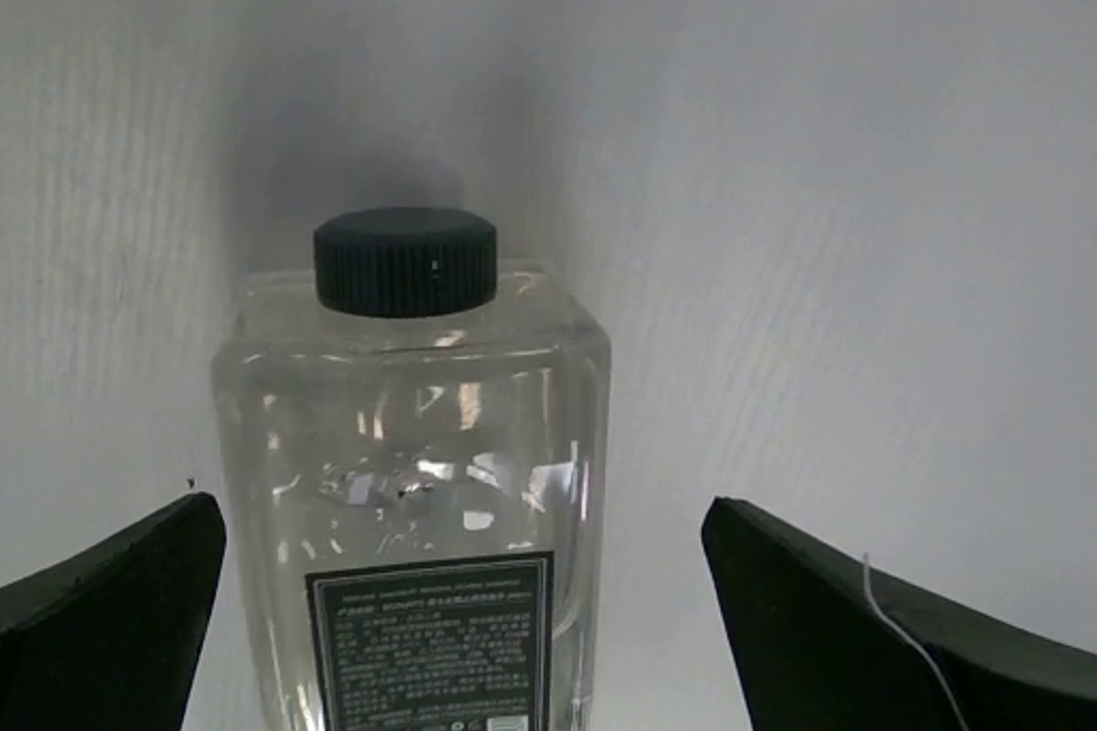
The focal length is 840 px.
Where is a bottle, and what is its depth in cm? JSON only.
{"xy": [413, 400], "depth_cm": 16.2}
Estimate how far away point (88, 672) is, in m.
0.099
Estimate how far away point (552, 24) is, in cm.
17.2
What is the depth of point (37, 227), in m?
0.172
